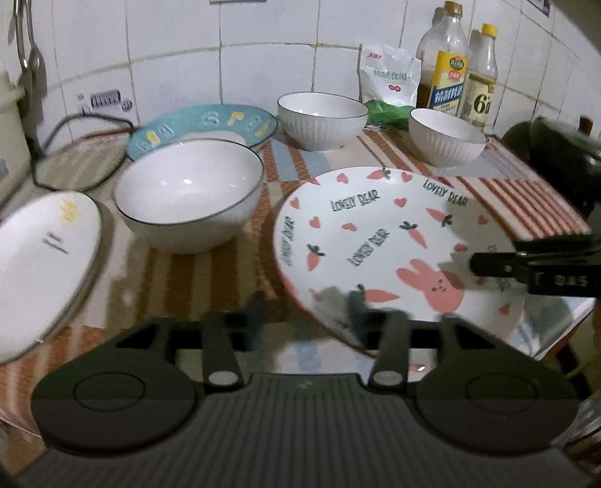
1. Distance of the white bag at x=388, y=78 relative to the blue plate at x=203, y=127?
31.2 centimeters
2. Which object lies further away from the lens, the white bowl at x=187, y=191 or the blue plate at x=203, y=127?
The blue plate
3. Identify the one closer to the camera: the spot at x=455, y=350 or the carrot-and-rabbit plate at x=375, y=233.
The spot at x=455, y=350
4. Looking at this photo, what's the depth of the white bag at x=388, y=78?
40.4 centimeters
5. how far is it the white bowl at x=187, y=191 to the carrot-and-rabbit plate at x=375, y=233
16.9 centimeters
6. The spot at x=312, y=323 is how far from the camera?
17.6 centimeters
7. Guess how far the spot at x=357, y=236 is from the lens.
22.7 centimeters
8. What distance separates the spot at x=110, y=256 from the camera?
20.2 centimeters
